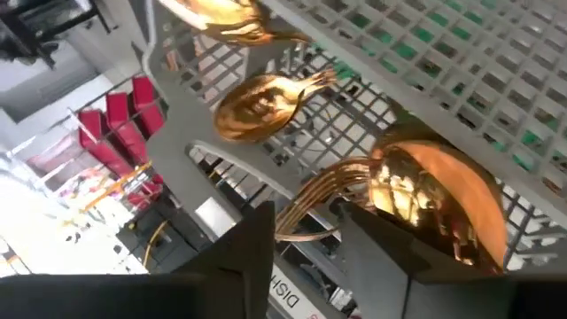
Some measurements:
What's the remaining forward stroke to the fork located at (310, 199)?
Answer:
3.6 cm
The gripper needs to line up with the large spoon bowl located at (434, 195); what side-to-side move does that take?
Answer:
Right by 3.6 cm
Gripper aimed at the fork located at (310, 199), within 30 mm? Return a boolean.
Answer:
True
